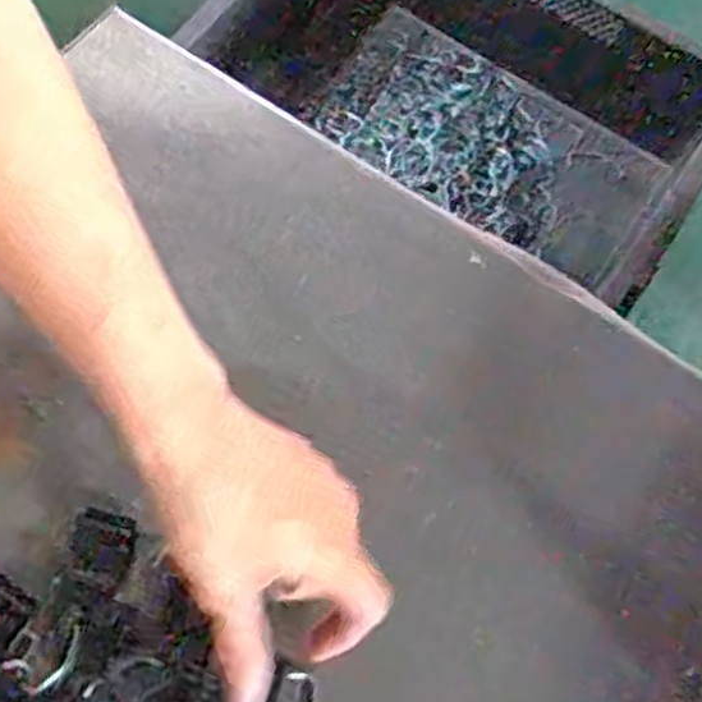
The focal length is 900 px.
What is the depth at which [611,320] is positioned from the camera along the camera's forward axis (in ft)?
1.575

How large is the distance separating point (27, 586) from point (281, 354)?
16.4cm

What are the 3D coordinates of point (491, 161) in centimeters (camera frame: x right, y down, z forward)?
(10.9, -14.7, 69.4)

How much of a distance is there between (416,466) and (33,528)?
182mm

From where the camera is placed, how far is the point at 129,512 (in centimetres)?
42.2

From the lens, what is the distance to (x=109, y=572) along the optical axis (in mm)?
414

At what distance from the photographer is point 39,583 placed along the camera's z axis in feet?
1.343

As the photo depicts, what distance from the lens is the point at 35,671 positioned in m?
0.397

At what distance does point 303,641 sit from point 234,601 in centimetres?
7.2

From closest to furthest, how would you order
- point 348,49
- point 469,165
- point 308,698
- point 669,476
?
point 308,698 < point 669,476 < point 469,165 < point 348,49

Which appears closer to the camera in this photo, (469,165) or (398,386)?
(398,386)

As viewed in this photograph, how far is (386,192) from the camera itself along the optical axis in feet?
1.655

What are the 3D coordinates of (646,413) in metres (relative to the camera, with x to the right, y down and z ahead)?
(0.147, 0.030, 0.460)

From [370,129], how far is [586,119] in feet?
0.578

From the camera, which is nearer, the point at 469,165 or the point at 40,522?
the point at 40,522

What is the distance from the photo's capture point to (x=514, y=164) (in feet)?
2.304

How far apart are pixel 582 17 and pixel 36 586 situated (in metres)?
0.548

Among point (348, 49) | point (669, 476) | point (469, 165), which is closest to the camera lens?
point (669, 476)

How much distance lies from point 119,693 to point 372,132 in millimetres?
453

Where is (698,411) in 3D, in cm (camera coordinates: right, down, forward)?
(17.3, 2.9, 46.2)

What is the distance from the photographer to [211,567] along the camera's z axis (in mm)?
342

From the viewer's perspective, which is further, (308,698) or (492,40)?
(492,40)

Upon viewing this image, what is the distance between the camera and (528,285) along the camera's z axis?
48.1cm
